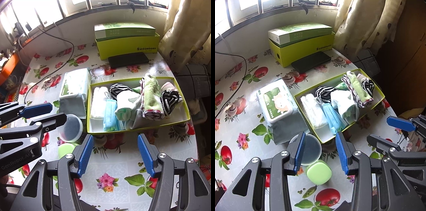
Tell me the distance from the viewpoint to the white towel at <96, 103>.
about 0.28 m
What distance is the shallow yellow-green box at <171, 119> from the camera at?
about 0.24 m
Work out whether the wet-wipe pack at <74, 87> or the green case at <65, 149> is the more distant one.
the wet-wipe pack
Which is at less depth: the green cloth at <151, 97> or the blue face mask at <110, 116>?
the green cloth
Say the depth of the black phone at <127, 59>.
about 0.37 m
